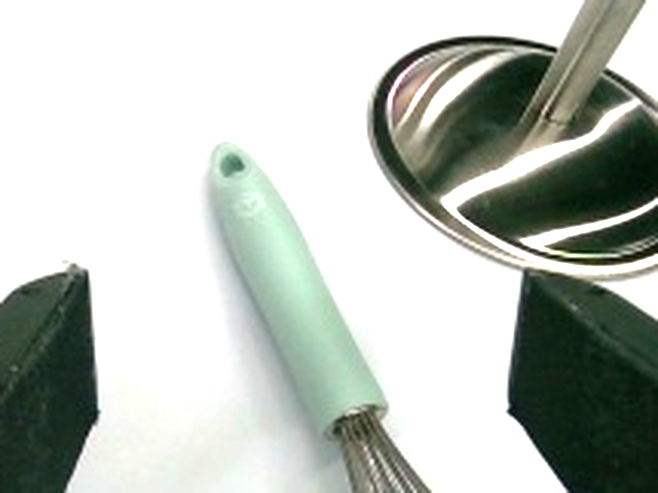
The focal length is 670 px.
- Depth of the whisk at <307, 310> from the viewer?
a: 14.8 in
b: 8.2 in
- b
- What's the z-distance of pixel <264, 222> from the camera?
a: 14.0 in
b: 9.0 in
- b
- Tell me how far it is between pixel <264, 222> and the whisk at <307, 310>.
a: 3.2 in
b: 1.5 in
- b
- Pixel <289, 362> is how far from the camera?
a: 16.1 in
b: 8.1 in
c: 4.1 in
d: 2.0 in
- b
